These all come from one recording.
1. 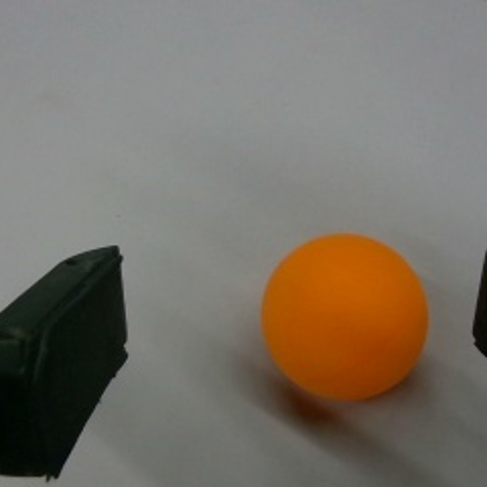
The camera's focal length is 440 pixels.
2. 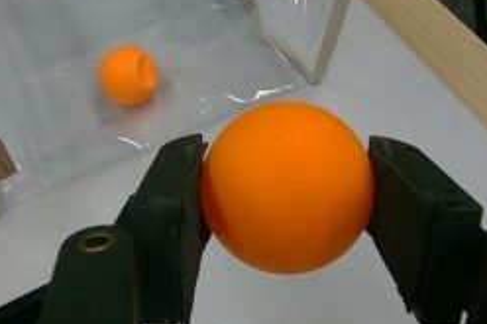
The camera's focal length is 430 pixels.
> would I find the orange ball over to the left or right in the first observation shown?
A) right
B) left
A)
